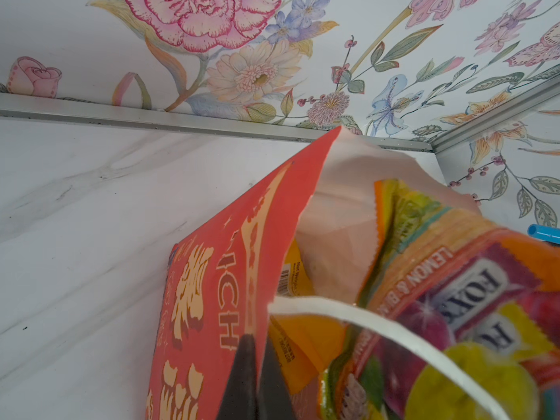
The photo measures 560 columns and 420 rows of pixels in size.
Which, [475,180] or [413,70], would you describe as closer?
[413,70]

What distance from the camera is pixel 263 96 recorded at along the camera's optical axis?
1.426 feet

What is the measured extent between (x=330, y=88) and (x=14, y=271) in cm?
48.6

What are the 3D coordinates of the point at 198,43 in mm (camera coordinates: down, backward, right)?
(-190, -309, -100)

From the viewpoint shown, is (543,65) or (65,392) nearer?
(65,392)

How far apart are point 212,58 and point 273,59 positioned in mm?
87

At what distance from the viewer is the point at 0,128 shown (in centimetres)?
25.6

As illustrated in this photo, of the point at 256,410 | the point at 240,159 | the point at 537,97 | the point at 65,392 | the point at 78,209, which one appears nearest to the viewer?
the point at 256,410

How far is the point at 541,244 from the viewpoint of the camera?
0.12 metres

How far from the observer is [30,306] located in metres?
0.23

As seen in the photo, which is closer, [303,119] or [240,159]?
[240,159]

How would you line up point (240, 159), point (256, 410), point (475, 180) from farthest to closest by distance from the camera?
point (475, 180)
point (240, 159)
point (256, 410)

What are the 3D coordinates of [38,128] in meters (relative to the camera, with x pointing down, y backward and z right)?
(-0.086, -0.275, -0.275)

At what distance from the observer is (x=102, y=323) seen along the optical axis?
0.858 ft

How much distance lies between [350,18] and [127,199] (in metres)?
0.36

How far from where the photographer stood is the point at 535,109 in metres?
0.67

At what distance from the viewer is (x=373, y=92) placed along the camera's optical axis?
0.53 metres

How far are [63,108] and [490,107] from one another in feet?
2.97

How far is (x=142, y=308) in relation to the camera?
285 millimetres

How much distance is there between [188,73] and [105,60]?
98 millimetres

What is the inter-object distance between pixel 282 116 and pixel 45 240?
39.6 centimetres

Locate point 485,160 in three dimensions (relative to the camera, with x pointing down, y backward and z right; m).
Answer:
(-0.125, -0.757, 0.536)

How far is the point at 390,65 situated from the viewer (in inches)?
18.39
